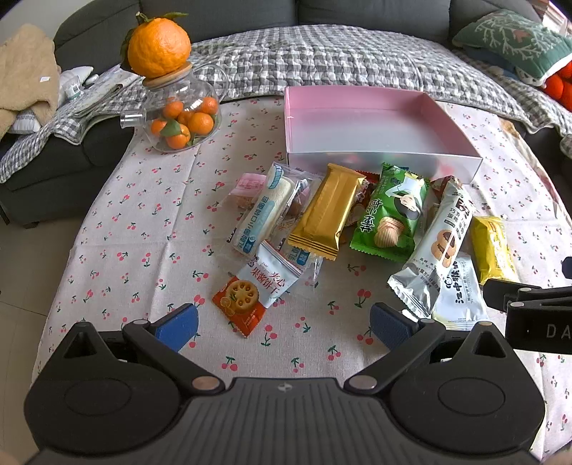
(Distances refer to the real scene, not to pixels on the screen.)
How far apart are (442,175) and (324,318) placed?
0.757 feet

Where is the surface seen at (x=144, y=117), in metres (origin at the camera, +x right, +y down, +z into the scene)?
(-0.211, -0.191, 0.332)

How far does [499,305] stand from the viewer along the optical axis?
12.0cm

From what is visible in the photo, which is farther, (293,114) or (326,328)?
(293,114)

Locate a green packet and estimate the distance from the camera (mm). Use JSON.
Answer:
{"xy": [391, 211], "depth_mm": 218}

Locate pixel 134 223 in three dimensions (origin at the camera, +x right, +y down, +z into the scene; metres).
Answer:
(-0.191, -0.025, 0.305)

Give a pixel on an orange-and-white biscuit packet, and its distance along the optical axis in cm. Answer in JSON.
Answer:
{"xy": [250, 293], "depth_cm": 21.7}

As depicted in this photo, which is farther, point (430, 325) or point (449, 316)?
point (449, 316)

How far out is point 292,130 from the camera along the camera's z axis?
1.226 ft

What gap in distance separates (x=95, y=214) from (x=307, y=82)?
41.3 centimetres

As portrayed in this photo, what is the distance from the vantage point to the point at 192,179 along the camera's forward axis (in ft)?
1.116

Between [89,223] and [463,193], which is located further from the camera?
[89,223]

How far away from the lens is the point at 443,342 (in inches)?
3.16

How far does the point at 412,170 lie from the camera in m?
0.277

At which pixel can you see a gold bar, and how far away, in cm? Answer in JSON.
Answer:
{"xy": [324, 211], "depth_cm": 22.4}

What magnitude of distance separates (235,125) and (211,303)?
1.007 feet

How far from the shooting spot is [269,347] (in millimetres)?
206

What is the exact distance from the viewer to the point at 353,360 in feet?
0.629

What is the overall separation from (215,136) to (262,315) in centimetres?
31.5

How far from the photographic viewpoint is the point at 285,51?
0.422m
